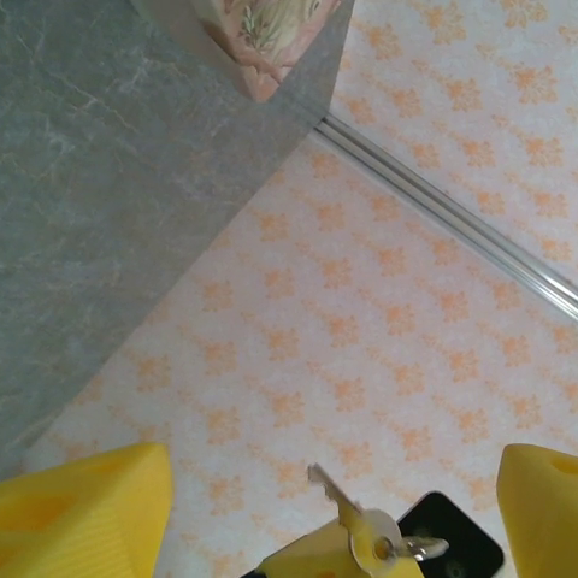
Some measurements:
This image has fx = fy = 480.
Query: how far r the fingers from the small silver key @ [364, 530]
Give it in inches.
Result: 1.7
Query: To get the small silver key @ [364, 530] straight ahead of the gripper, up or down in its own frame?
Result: down
